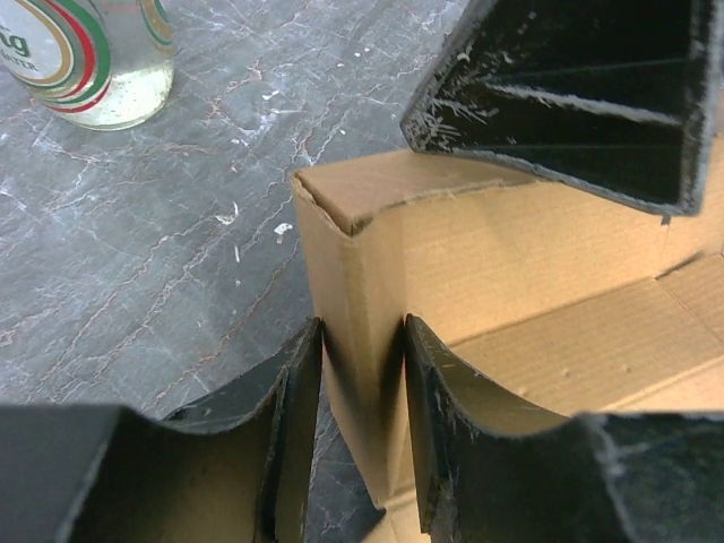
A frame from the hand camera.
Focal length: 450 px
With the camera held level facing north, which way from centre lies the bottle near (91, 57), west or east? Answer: west
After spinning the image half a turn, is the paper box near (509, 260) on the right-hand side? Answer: no
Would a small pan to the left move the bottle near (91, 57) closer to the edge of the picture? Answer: no
